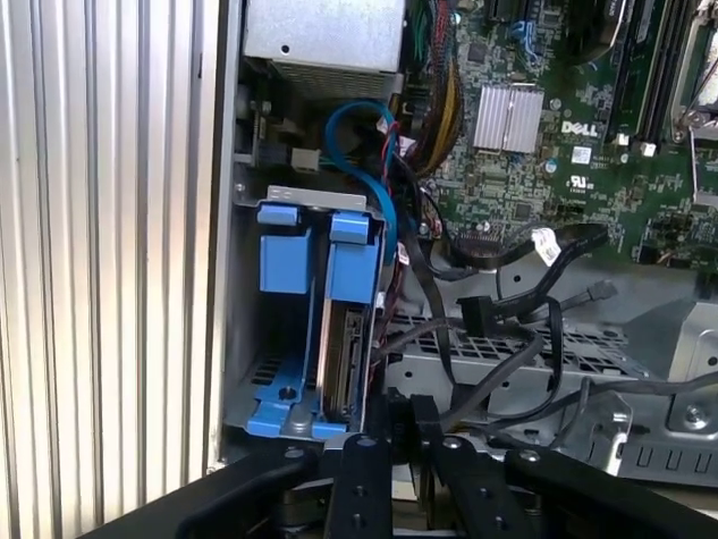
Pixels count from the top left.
(1) Could you tell me how far apart the point at column 410, row 365 and the point at column 187, row 488 really are? Measure in mm. Use a full sentence.
Solution: Taking depth into account, the point at column 410, row 365 and the point at column 187, row 488 are 196 millimeters apart.
(2) How far is the point at column 247, row 31 from the point at column 47, row 342? Measure in mm. Use a full sentence.
Solution: The real-world distance between the point at column 247, row 31 and the point at column 47, row 342 is approximately 348 millimeters.
(3) What's the distance between the point at column 611, row 192 and the disk at column 341, row 350? Measure in mm. Use a full sentence.
Solution: Taking depth into account, the point at column 611, row 192 and the disk at column 341, row 350 are 246 millimeters apart.
